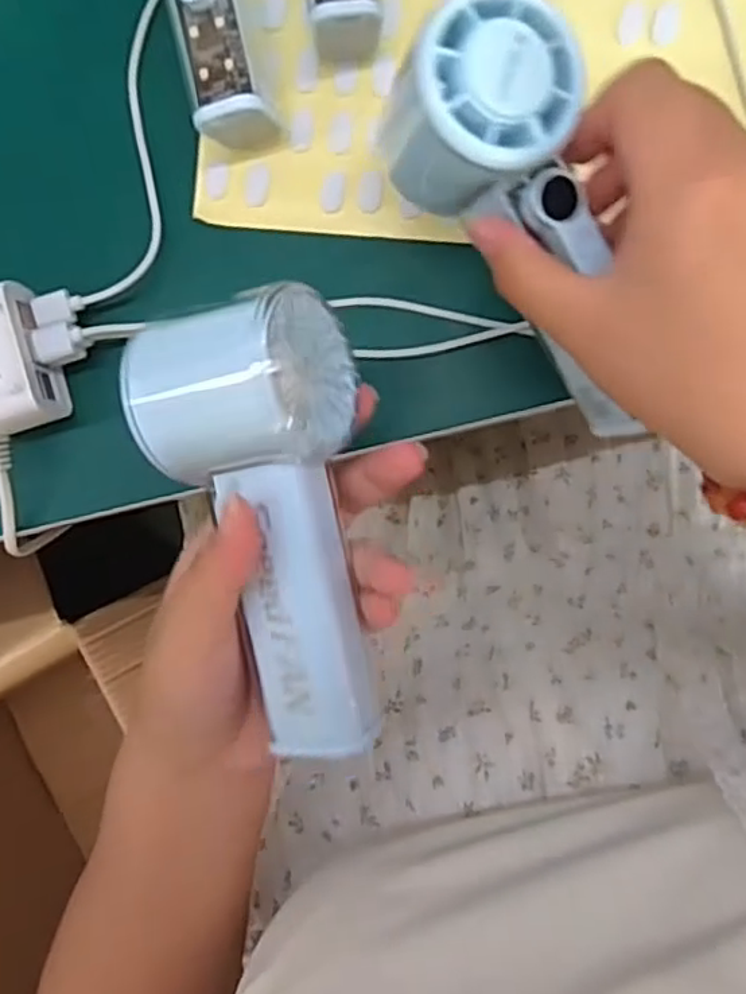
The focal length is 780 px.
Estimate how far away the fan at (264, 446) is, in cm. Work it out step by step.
Edge pixels: (211, 310), (358, 755)
True size: about 15.4 cm
Size in the image = sqrt((358 - 211)^2 + (755 - 310)^2) = 469 px
Distance = focal length * true size / size in the image = 780 * 15.4 / 469 = 25.6 cm
